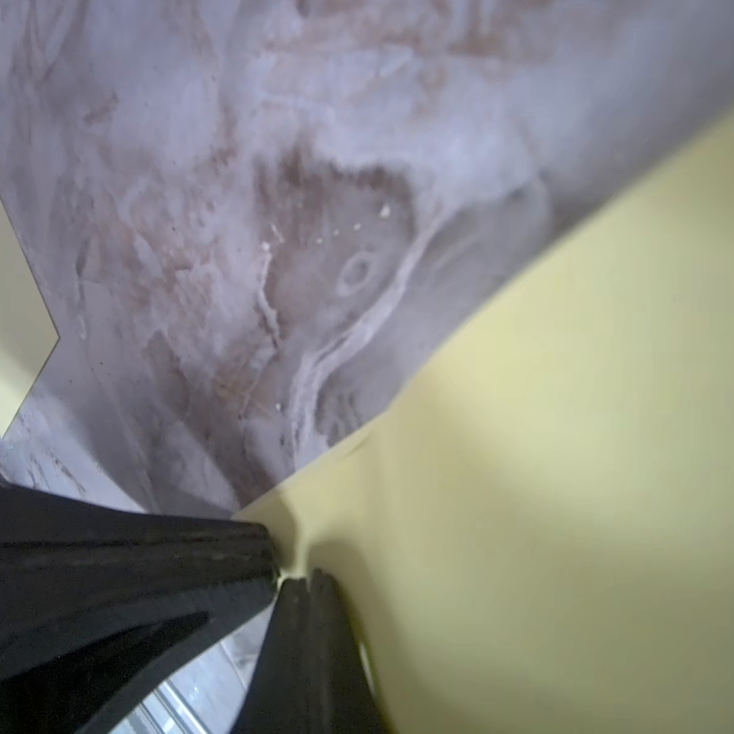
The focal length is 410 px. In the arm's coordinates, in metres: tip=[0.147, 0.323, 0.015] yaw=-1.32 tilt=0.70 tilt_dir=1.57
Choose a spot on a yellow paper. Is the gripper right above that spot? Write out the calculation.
Yellow paper: pixel (7, 332)
Where the gripper would land: (321, 591)
Gap right in the image ≈ -0.186 m
Gap up in the image ≈ 0.030 m
Image right, in the arm's axes = (cos(yaw), sin(yaw)) = (cos(-1.32), sin(-1.32)) = (0.248, -0.969)
Image up, in the arm's axes = (-sin(yaw), cos(yaw)) = (0.969, 0.248)
Move = gap right × image right + gap up × image up = -0.186 × (0.248, -0.969) + 0.030 × (0.969, 0.248) = (-0.017, 0.188) m
Target = tip + move = (0.147, 0.323) + (-0.017, 0.188) = (0.130, 0.511) m
Distance to move = √((-0.017)² + 0.188²) = 0.189 m
Lined up (within 0.02 m)? 0.189 ≥ 0.02, so no
